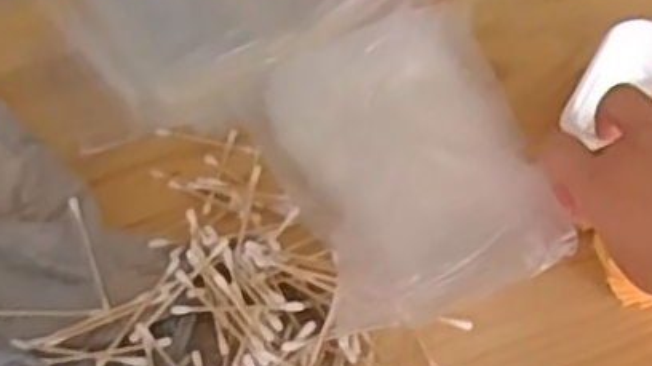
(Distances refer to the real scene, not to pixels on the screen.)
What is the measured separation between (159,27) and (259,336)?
26.1 cm

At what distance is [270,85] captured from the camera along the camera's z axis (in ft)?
2.045

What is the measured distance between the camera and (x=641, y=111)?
1.578 ft

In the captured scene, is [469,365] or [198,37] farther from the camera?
[198,37]

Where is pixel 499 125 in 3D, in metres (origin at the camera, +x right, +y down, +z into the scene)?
(0.103, -0.034, 0.577)

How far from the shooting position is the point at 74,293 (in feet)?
1.705

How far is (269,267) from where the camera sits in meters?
0.516

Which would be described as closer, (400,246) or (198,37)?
(400,246)

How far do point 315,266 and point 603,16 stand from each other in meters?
0.295

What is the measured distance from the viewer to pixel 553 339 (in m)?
0.508

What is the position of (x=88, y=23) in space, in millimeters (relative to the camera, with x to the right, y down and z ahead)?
(-165, -111, 673)

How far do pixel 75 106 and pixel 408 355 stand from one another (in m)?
0.279

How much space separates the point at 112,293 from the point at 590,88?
0.298 metres

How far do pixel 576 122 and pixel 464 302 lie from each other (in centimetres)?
12.5

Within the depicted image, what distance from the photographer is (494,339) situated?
1.675 ft

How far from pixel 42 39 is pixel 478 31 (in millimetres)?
301

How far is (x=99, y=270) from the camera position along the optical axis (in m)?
0.523

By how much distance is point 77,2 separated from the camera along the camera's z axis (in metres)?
0.692

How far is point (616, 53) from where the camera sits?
58.7 cm

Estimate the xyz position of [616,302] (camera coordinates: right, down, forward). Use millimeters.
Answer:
(155, 64, 520)
